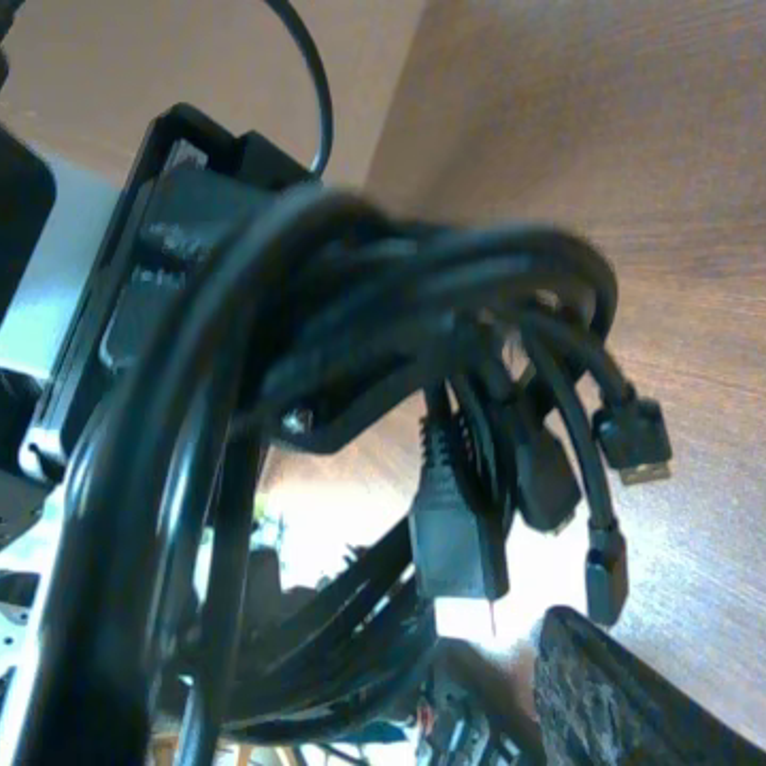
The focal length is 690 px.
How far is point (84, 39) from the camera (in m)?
0.865
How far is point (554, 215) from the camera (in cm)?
59.1
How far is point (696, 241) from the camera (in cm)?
44.7
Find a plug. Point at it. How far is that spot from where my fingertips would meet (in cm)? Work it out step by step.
Where the fingertips would meet: at (341, 635), depth ≈ 9.5 cm
Plug: at (630, 422), depth ≈ 15.6 cm
Forward = object depth - fingertip depth = 15.6 - 9.5 = 6.1 cm
Right of the fingertips ≈ 6.5 cm
Down from the fingertips ≈ -2.6 cm
Distance = sqrt(forward^2 + right^2 + down^2) = sqrt(6.1^2 + 6.5^2 + (-2.6)^2) = 9.3 cm
